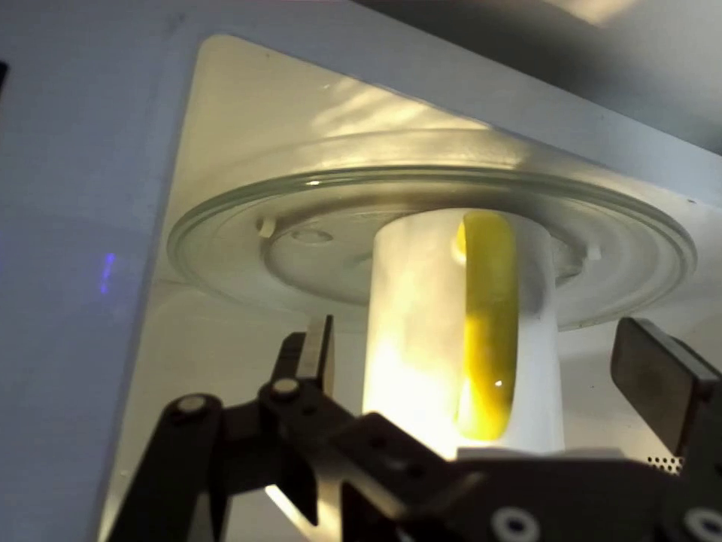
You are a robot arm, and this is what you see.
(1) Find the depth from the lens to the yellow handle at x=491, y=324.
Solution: From where the picture was taken, the yellow handle at x=491, y=324 is about 159 mm away.
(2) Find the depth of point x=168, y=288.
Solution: From where the picture was taken, point x=168, y=288 is about 368 mm away.
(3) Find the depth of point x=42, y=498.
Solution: From where the picture was taken, point x=42, y=498 is about 94 mm away.
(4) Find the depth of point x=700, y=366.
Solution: From where the picture was taken, point x=700, y=366 is about 123 mm away.
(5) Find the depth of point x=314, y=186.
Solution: From where the picture was taken, point x=314, y=186 is about 194 mm away.
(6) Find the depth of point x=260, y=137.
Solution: From where the picture was taken, point x=260, y=137 is about 176 mm away.
